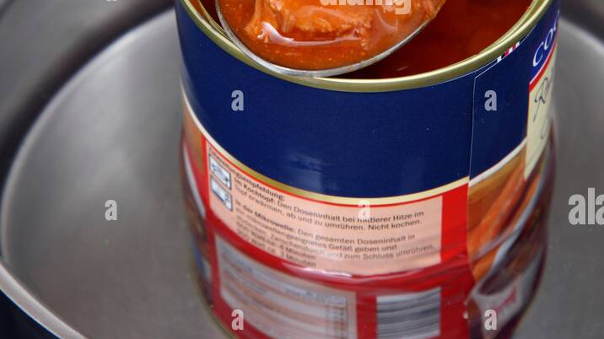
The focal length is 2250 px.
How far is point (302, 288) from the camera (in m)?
0.60
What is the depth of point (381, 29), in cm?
55.7
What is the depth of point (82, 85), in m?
0.68
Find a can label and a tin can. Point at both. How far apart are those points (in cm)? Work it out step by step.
Can label: at (373, 239), depth ≈ 57.2 cm
Tin can: at (360, 153), depth ≈ 55.0 cm
Difference across the image ≈ 2.3 cm
Depth difference = 57.2 − 55.0 = 2.2 cm
Distance = √(difference across the image² + depth difference²) = √(2.3² + 2.2²) = 3.2 cm
